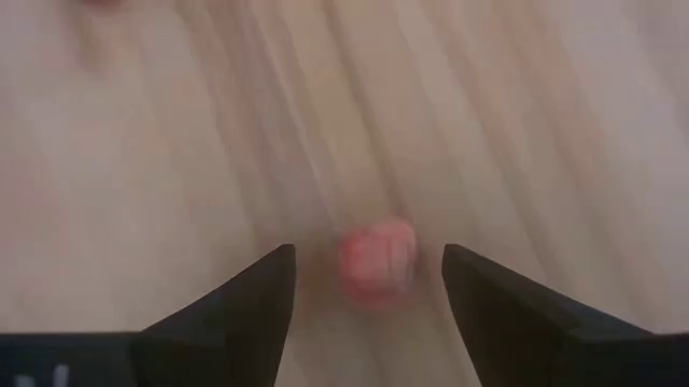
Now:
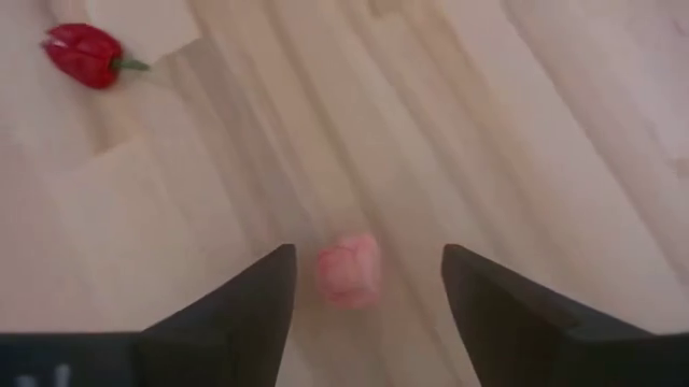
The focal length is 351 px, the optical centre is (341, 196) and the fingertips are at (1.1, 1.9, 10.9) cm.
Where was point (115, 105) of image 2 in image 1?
[109, 26]
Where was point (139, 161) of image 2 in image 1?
[131, 97]
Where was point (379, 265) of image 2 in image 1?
[414, 258]
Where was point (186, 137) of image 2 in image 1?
[188, 74]
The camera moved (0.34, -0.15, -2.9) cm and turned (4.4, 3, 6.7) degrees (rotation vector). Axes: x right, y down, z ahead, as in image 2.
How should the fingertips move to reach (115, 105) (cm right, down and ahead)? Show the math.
In image 1: (109, 26)
Lens distortion: small
Without the rotation = (109, 26) rotated by (-4.4, -3, -6.7) degrees = (72, 81)
Disparity in x = 72 - 115 = -43 px
Pixels from centre = 72 - 341 = -269 px
Depth = (focal length * move right - pixels from centre * move ahead) / disparity = (351 * 0.34 - (-269) * (-2.9)) / (-43) = (119.34 - 780.1) / (-43) = -660.76 / (-43) = 15.4 cm
Right of the camera = (x - centre x) * depth / focal length = (115 - 341) * 15.4 / 351 = -9.9 cm
Down from the camera = (y - centre y) * depth / focal length = (105 - 196) * 15.4 / 351 = -4.0 cm
Offset = (right, down, depth) - fingertips = (-9.9, -4.0, 15.4) - (1.1, 1.9, 10.9) = (-11.0, -5.9, 4.5) cm
Between the fingers? no
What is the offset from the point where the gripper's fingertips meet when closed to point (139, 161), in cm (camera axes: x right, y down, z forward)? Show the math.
In image 1: (131, 97)
Lens distortion: small
Without the rotation = (131, 97) rotated by (-4.4, -3, -6.7) degrees = (100, 149)
Disparity in x = 100 - 139 = -39 px
Pixels from centre = 100 - 341 = -241 px
Depth = (focal length * move right - pixels from centre * move ahead) / disparity = (351 * 0.34 - (-241) * (-2.9)) / (-39) = (119.34 - 698.9) / (-39) = -579.56 / (-39) = 14.9 cm
Right of the camera = (x - centre x) * depth / focal length = (139 - 341) * 14.9 / 351 = -8.6 cm
Down from the camera = (y - centre y) * depth / focal length = (161 - 196) * 14.9 / 351 = -1.5 cm
Offset = (right, down, depth) - fingertips = (-8.6, -1.5, 14.9) - (1.1, 1.9, 10.9) = (-9.7, -3.4, 4.0) cm
Between the fingers? no
